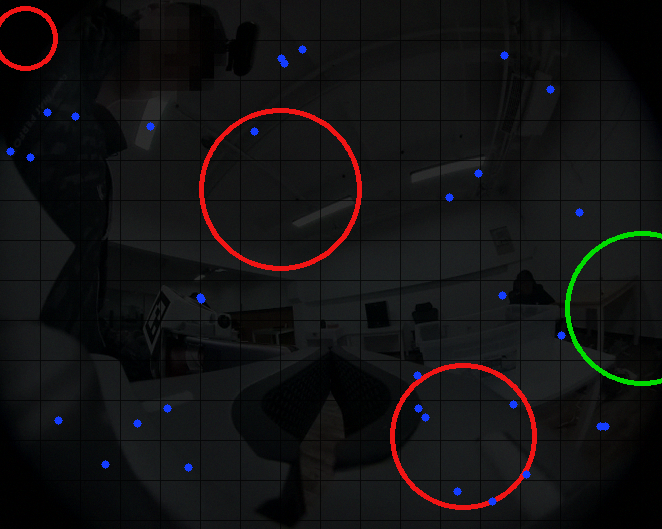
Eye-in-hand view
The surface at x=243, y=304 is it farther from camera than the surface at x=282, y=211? yes
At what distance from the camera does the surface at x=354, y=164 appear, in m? 2.34 metres
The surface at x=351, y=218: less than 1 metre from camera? no
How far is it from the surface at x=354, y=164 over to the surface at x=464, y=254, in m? 2.72 metres
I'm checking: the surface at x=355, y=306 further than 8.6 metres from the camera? no
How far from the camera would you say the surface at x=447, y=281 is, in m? 2.71 metres
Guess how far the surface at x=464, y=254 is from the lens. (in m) 2.53 metres
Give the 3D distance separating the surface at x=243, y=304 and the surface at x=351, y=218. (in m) 5.14 metres
